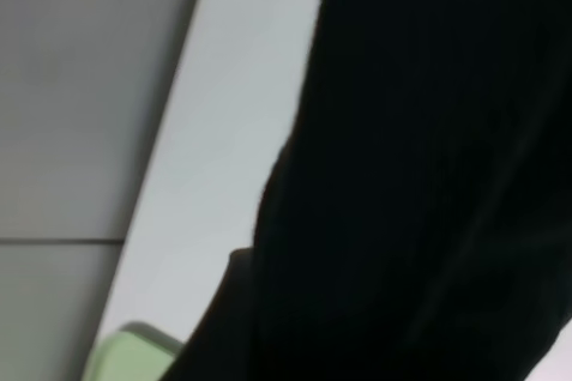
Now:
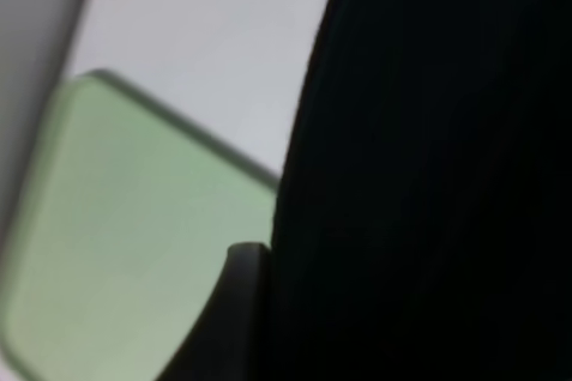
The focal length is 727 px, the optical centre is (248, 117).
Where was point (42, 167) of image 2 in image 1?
out of view
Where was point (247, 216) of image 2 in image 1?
out of view
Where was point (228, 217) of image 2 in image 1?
out of view
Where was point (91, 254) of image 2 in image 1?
out of view
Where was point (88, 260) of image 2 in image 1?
out of view
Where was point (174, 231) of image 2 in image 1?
out of view
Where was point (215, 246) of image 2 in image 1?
out of view
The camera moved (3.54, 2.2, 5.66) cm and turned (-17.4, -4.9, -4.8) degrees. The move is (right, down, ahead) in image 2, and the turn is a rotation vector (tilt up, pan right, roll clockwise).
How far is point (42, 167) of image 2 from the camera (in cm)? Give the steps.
Match in image 1: out of view, so can't triangulate
Estimated depth: about 57.4 cm
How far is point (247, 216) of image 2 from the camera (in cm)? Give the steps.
Match in image 1: out of view, so can't triangulate
Estimated depth: about 47.3 cm
